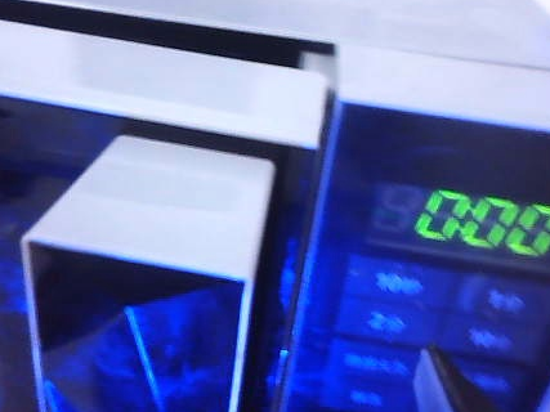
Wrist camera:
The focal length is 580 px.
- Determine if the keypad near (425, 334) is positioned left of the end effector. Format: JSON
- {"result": false}
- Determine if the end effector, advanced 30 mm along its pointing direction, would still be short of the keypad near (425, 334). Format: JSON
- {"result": true}
